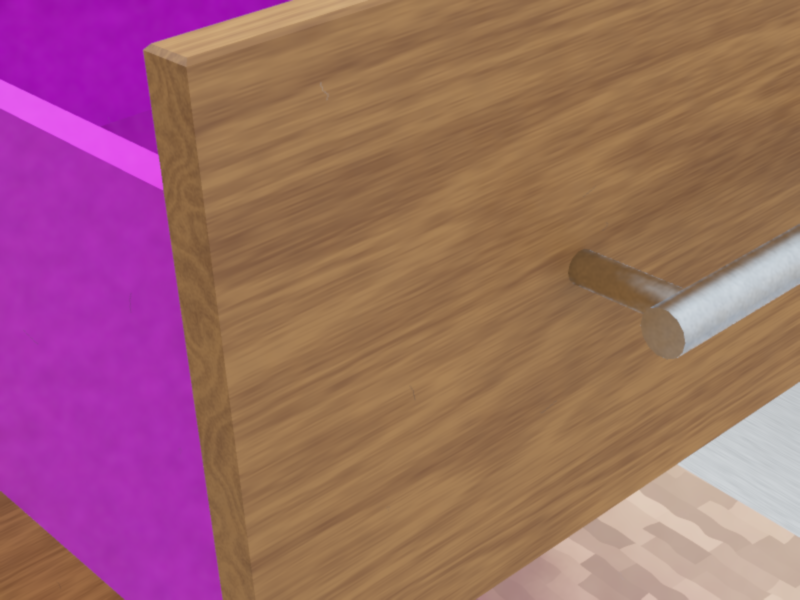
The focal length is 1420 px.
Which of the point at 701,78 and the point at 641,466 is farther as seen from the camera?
the point at 641,466

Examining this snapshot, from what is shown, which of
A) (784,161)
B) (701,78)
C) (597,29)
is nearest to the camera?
(597,29)

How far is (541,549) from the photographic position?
0.328 m

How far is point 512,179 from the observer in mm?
277

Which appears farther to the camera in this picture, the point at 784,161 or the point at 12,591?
the point at 12,591

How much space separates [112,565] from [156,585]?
0.020 meters

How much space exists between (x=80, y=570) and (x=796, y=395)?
57.73 inches

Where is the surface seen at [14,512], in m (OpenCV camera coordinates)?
(-0.125, 0.069, 0.460)

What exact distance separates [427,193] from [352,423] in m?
0.046

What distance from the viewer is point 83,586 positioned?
1.610ft

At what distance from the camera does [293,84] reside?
0.759ft

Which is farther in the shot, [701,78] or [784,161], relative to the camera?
[784,161]

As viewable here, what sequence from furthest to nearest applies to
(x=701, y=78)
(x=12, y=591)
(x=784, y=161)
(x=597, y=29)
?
(x=12, y=591)
(x=784, y=161)
(x=701, y=78)
(x=597, y=29)

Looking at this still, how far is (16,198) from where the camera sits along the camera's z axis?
288 millimetres

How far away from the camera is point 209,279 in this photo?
0.771 ft

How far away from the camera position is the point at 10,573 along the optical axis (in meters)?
0.467

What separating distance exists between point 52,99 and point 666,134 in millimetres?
318

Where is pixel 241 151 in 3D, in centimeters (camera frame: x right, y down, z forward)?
(-2.5, -2.4, 22.9)

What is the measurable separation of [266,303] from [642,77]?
0.100 meters

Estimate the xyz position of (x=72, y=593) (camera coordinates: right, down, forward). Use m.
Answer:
(-0.112, 0.101, 0.488)

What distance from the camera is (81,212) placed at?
0.268 meters

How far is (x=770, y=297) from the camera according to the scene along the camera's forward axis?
0.289 m

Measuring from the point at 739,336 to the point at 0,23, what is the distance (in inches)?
12.27
